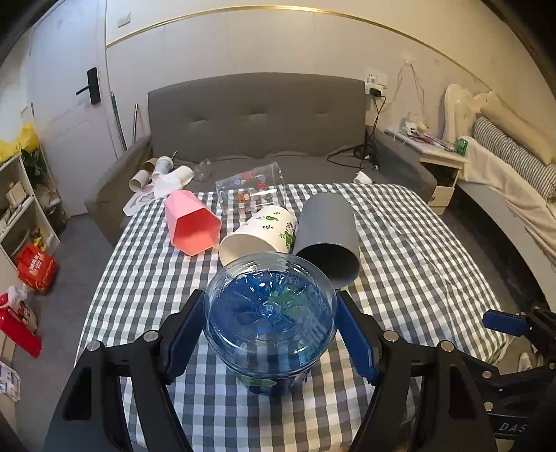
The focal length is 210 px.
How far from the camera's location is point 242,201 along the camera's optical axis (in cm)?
29.6

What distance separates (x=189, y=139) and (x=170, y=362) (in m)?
1.10

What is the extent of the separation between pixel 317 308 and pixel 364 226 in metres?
0.23

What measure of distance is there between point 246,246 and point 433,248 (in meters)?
0.28

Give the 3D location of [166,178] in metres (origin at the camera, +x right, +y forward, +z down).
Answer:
(-0.433, 0.794, -0.248)

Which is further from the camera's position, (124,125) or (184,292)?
(124,125)

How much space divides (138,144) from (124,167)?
0.734 feet

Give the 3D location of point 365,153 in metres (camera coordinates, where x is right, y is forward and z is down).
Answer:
(0.514, 1.002, -0.456)

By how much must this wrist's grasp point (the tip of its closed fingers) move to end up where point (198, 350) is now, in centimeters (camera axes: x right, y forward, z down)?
(-6.7, 4.4, 7.1)

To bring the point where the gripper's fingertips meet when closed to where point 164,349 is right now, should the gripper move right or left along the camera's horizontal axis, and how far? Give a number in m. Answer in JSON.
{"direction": "left", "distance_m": 0.039}

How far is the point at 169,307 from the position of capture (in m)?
0.21

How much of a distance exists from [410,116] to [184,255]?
1.43 meters

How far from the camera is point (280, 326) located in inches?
3.65

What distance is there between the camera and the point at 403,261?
25.0 centimetres

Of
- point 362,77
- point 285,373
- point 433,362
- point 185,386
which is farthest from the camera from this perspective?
point 362,77

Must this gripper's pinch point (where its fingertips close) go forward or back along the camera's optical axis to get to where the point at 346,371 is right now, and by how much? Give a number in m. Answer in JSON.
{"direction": "forward", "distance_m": 0.025}

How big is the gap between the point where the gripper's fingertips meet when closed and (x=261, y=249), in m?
0.07

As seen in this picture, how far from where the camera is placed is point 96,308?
0.638ft

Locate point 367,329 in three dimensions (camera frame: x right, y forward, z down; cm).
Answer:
(4.0, 7.6, 3.7)

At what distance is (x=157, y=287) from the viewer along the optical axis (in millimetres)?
227

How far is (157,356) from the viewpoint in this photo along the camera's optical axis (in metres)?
0.06

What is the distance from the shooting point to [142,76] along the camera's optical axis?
76.0cm

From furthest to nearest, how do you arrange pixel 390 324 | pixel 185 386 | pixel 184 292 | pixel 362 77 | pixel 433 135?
1. pixel 433 135
2. pixel 362 77
3. pixel 184 292
4. pixel 390 324
5. pixel 185 386

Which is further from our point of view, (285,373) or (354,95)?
(354,95)

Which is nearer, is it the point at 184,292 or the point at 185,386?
the point at 185,386

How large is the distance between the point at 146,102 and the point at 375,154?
1.28 meters

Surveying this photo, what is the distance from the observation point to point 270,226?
0.21 meters
